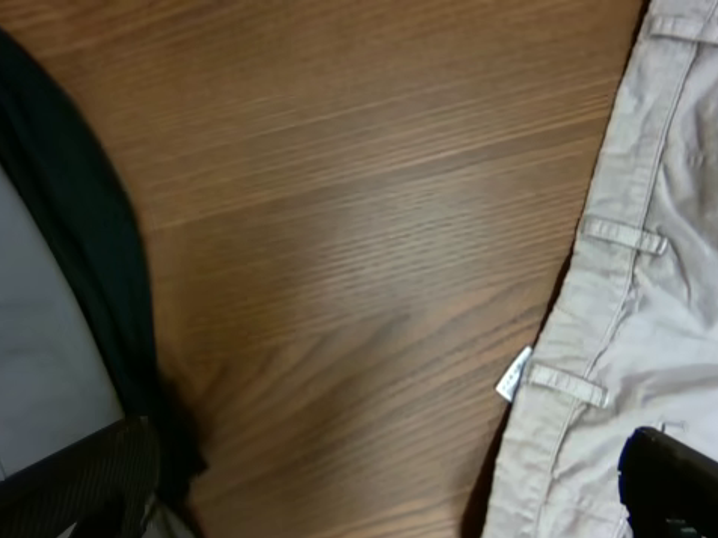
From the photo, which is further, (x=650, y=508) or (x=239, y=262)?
(x=239, y=262)

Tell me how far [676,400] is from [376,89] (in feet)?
0.967

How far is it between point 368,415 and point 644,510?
0.787 feet

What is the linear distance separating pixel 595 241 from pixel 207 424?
279mm

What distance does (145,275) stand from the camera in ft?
0.991

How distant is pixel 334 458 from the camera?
12.30 inches

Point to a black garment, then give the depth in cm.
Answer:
[74,225], 28.1 cm

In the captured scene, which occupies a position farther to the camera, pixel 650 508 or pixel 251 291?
pixel 251 291

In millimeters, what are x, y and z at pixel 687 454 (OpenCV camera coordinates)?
(53, 30, 75)

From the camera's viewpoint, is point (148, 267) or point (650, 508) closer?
point (650, 508)

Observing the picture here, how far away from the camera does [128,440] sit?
8.8 cm

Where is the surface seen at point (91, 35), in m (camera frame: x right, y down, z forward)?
(-0.165, -0.145, 0.313)

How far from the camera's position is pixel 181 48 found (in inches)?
12.42

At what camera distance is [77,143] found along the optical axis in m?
0.291

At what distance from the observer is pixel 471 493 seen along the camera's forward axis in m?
0.316

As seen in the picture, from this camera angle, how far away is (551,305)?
0.322m

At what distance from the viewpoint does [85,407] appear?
0.269 m

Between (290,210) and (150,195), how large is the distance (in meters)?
0.086
